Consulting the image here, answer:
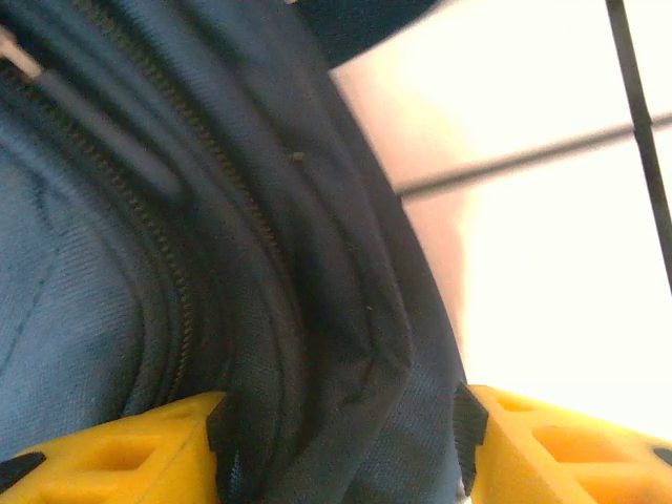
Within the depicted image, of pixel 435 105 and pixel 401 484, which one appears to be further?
pixel 435 105

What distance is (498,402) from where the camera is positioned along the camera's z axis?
7.9 centimetres

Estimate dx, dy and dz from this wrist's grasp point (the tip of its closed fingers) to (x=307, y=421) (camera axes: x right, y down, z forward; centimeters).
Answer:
(-0.8, 0.2, -0.1)

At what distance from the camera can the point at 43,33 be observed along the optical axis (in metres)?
0.082

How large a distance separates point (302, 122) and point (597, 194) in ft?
0.271

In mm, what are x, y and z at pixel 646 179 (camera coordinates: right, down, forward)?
(82, -21, 109)

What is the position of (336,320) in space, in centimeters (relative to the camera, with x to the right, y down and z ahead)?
(0.0, 1.5, 9.9)

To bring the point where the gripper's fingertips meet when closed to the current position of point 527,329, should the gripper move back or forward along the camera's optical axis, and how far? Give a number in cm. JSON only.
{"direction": "forward", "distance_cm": 2.9}

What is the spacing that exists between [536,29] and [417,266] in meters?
0.073

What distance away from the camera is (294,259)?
3.86 inches

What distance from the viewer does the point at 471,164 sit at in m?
0.121

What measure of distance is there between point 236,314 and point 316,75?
0.058m

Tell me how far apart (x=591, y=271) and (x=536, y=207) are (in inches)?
0.93

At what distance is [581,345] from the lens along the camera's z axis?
0.118 m

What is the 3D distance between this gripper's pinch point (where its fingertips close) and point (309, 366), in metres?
0.013

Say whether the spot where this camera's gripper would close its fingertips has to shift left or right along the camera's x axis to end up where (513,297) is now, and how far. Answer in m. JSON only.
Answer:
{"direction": "right", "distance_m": 0.051}

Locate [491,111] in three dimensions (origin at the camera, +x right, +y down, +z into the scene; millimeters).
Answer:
(45, -41, 117)

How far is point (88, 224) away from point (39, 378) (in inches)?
1.26

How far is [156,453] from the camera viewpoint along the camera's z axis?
2.51 inches

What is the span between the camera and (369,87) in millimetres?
125

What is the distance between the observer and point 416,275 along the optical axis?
0.342ft

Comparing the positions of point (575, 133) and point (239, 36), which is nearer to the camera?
point (239, 36)

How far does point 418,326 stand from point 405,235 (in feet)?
0.074

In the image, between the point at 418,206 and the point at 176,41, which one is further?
the point at 418,206

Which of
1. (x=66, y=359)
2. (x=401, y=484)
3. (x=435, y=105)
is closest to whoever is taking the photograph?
(x=66, y=359)

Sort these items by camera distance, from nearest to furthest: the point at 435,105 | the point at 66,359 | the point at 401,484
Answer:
the point at 66,359, the point at 401,484, the point at 435,105

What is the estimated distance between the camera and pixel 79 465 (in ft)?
0.201
